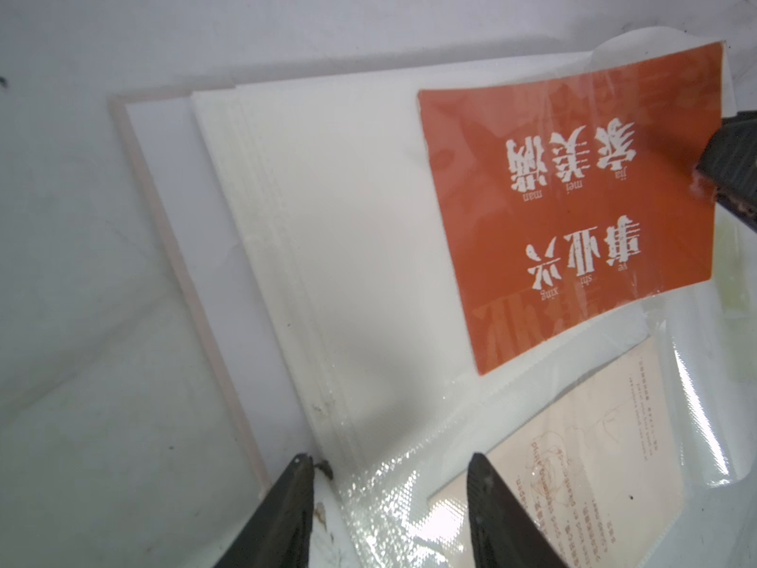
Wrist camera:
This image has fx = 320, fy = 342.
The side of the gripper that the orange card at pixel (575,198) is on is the right.
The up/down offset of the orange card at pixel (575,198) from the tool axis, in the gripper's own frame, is 57 millimeters up.
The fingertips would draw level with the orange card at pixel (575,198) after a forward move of 75 millimeters.
